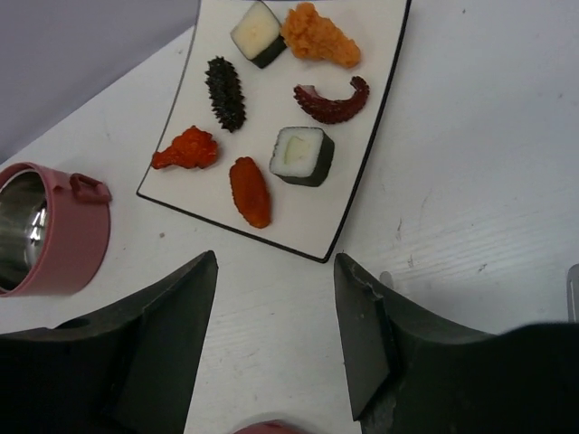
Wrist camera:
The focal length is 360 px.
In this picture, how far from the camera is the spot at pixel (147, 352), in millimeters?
77 mm.
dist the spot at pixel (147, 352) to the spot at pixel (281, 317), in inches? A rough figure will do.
9 in.
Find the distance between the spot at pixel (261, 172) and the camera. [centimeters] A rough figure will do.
31 cm.
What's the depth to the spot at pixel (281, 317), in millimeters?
289 mm.
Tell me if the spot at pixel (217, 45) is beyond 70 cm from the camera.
No.
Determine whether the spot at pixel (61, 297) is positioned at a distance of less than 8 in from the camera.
No.
